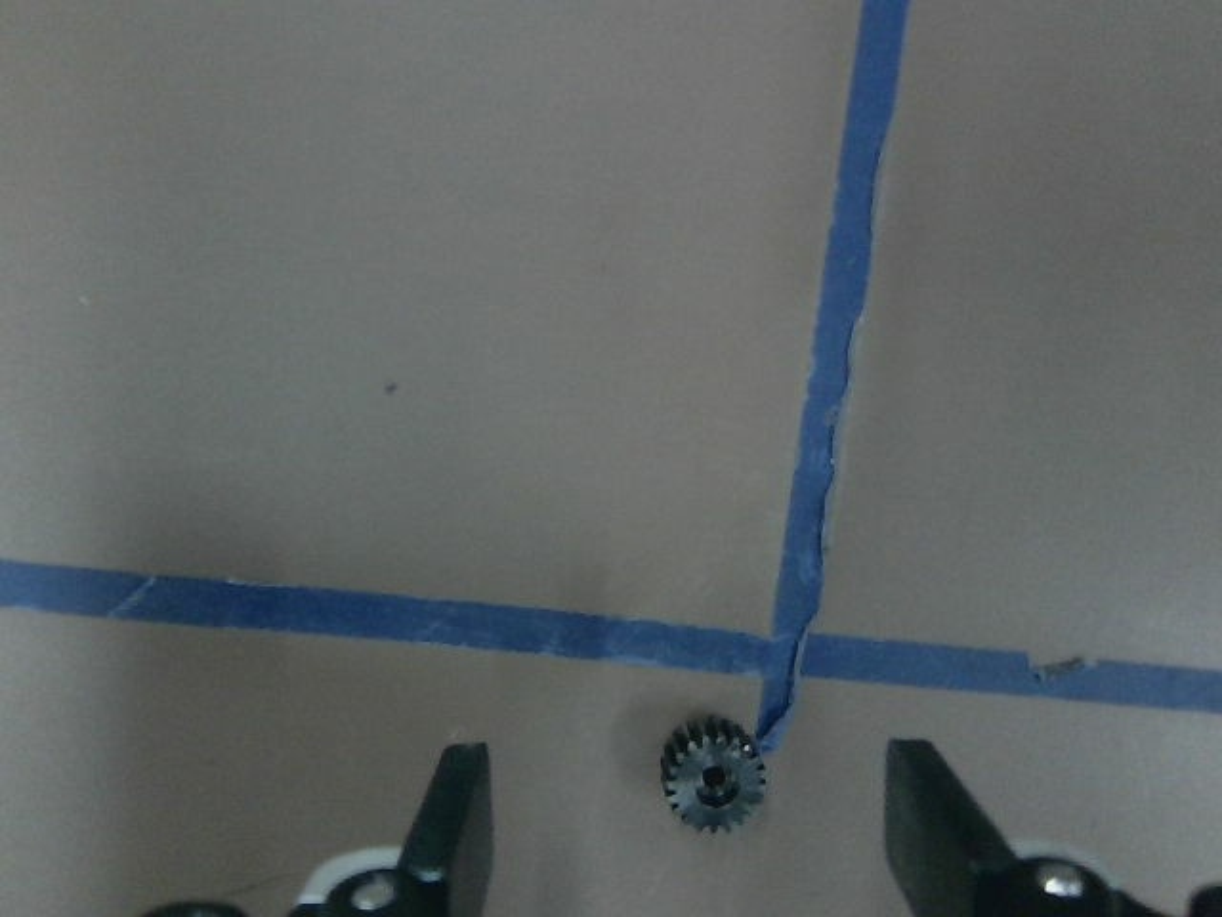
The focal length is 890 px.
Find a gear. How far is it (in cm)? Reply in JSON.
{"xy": [711, 759], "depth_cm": 19.1}
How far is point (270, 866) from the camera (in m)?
0.194
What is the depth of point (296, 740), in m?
0.192
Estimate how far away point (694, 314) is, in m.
0.189
